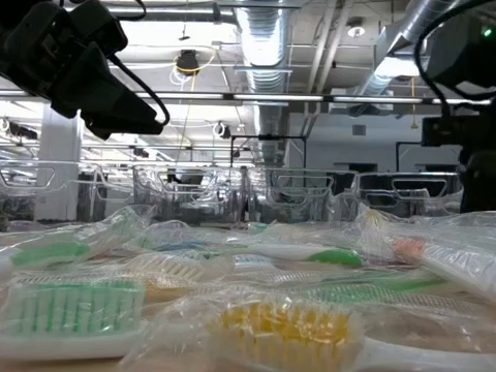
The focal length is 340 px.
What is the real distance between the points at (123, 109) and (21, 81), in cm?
10.6
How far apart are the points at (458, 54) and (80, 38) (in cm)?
35.4
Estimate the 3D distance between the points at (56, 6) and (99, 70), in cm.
6.1
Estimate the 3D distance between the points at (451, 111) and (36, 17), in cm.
37.0
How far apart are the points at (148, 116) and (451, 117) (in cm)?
29.8
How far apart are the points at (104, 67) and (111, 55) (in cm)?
9.6
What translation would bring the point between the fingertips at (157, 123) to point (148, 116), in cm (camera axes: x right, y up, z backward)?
-0.2, 0.3, 2.2
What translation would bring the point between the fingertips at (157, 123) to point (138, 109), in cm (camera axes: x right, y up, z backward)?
-1.0, 0.9, 2.4
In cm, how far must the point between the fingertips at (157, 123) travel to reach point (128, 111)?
3.4
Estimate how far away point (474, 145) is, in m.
0.342
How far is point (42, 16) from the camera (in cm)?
25.3
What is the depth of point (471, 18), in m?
0.298
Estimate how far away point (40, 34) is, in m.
0.251
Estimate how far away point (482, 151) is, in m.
0.289
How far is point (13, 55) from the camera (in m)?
0.246
